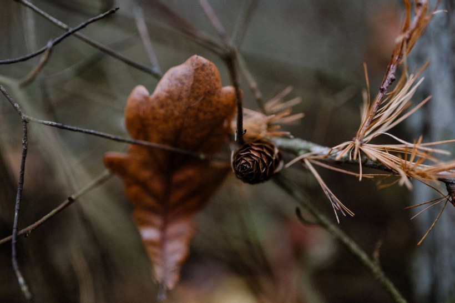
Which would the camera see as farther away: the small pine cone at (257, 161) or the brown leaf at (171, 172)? brown leaf
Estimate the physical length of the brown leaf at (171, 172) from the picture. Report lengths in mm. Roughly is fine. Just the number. 121
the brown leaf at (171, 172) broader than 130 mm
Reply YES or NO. NO
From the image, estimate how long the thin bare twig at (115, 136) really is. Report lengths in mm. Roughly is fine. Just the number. 85
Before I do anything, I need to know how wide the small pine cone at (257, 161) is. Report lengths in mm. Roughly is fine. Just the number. 22
